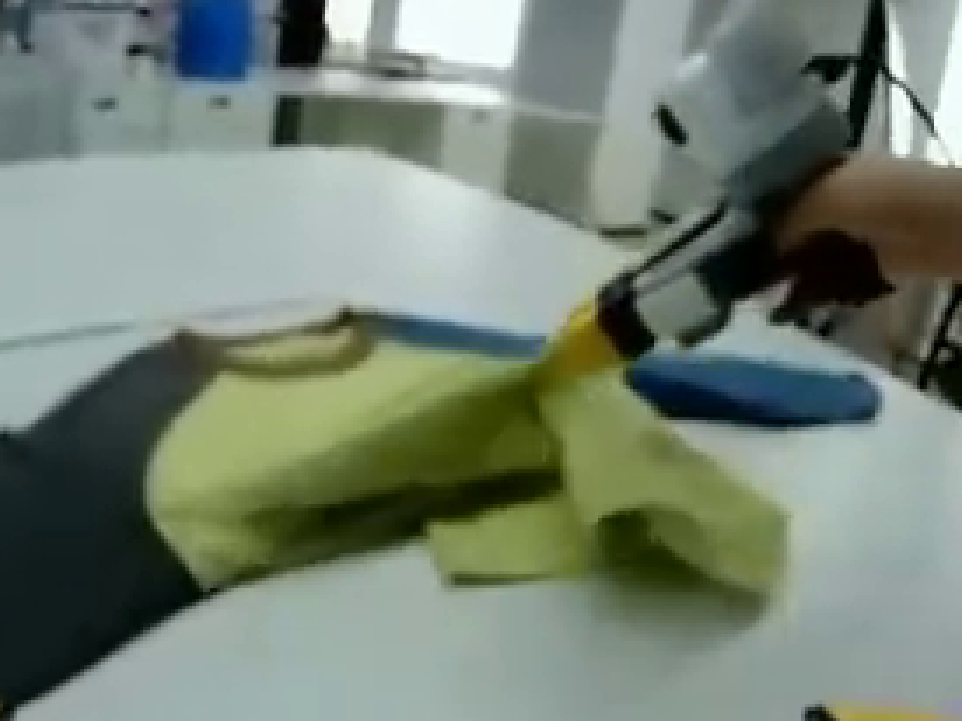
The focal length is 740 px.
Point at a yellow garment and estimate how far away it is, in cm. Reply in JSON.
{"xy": [278, 481], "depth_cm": 30.2}
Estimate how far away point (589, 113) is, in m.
3.845
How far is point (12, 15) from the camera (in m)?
4.479
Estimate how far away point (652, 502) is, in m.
0.296
